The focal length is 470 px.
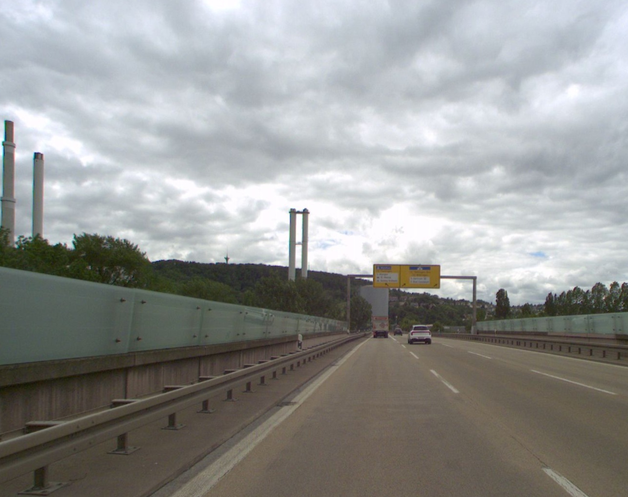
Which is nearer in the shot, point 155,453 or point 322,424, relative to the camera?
point 155,453

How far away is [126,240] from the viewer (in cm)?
5877

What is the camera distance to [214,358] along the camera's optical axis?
11461 millimetres

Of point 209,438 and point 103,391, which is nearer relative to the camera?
point 209,438

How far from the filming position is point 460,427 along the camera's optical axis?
6639 millimetres

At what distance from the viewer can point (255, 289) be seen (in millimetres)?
62165

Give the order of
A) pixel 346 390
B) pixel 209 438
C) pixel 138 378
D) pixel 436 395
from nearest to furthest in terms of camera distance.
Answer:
pixel 209 438 < pixel 138 378 < pixel 436 395 < pixel 346 390

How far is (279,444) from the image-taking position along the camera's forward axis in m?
6.02

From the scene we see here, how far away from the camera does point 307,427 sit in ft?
23.2

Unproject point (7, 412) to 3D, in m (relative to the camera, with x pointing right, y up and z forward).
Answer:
(-3.22, -1.73, 5.28)

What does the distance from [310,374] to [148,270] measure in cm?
5287

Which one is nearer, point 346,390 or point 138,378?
point 138,378

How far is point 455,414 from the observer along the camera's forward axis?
765 cm

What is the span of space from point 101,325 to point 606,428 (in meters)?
7.54

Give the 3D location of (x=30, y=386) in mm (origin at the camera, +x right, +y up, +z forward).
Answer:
(-3177, -1568, 5667)

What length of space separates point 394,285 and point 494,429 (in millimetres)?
49779

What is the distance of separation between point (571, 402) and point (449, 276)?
47.7 meters

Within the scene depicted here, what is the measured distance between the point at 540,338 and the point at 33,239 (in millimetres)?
45264

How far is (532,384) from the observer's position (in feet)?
37.4

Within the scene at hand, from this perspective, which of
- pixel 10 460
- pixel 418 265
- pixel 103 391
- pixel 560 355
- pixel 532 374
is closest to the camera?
pixel 10 460

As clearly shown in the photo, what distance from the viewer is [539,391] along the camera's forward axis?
1011 centimetres

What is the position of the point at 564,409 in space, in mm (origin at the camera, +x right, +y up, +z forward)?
(4623, -2867, 7830)

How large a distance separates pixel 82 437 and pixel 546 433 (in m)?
5.69
